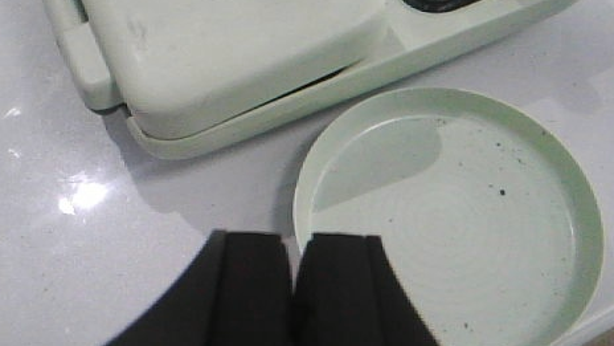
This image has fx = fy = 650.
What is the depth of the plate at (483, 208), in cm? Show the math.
True span ≈ 18.3 cm
Opposite edges: (335, 120), (583, 310)
Apparent span = sqrt((583 - 335)^2 + (310 - 120)^2) = 312 px
Depth = focal length * true span / apparent span = 650 * 18.3 / 312 = 38.1 cm
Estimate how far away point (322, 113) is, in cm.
45.7
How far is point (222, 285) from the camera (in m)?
0.099
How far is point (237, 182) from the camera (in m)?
0.429
